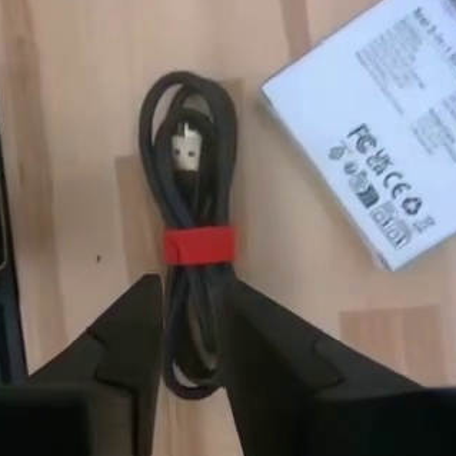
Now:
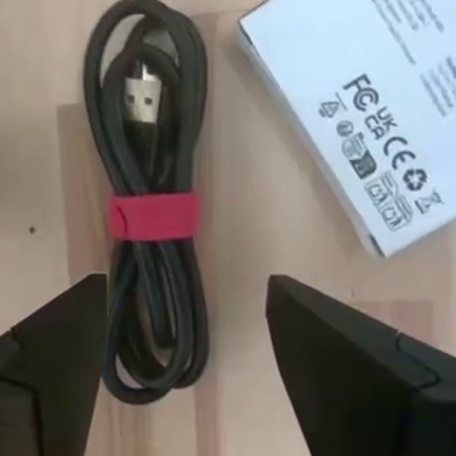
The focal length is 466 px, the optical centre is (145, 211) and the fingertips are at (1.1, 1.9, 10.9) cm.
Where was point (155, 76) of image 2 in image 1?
[195, 132]
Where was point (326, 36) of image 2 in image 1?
[331, 96]
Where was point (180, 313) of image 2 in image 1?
[223, 324]
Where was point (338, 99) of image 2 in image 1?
[343, 145]
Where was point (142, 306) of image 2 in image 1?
[192, 318]
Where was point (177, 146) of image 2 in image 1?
[216, 187]
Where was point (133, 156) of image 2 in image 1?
[181, 197]
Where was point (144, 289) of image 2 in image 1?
[194, 303]
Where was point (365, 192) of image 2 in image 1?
[370, 218]
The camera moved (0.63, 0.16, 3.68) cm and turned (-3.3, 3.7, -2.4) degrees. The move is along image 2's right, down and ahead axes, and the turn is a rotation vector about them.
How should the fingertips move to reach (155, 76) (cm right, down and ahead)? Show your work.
Match in image 1: (195, 132)
Lens distortion: small
Corrected for the turn = (195, 132) rotated by (3.3, -3.7, 2.4) degrees = (169, 106)
Disparity in y = 106 - 76 = 30 px
Pixels from centre = 106 - 211 = -105 px
Depth = (focal length × move down - pixels from centre × move ahead) / disparity = (466 × 0.16 - (-105) × 3.68) / 30 = (74.56 - (-386.4)) / 30 = 460.96 / 30 = 15.4 cm
Right of the camera = (x - centre x) × depth / focal length = (155 - 145) × 15.4 / 466 = 0.3 cm
Down from the camera = (y - centre y) × depth / focal length = (76 - 211) × 15.4 / 466 = -4.5 cm
Offset = (right, down, depth) - fingertips = (0.3, -4.5, 15.4) - (1.1, 1.9, 10.9) = (-0.8, -6.4, 4.5) cm
Is that point where the fingertips would close? no
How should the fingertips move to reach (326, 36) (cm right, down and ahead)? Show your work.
Match in image 1: (331, 96)
Lens distortion: small
Corrected for the turn = (331, 96) rotated by (3.3, -3.7, 2.4) degrees = (305, 77)
Disparity in y = 77 - 36 = 41 px
Pixels from centre = 77 - 211 = -134 px
Depth = (focal length × move down - pixels from centre × move ahead) / disparity = (466 × 0.16 - (-134) × 3.68) / 41 = (74.56 - (-493.12)) / 41 = 567.68 / 41 = 13.8 cm
Right of the camera = (x - centre x) × depth / focal length = (326 - 145) × 13.8 / 466 = 5.4 cm
Down from the camera = (y - centre y) × depth / focal length = (36 - 211) × 13.8 / 466 = -5.2 cm
Offset = (right, down, depth) - fingertips = (5.4, -5.2, 13.8) - (1.1, 1.9, 10.9) = (4.3, -7.1, 2.9) cm
Is that point where the fingertips would close? no
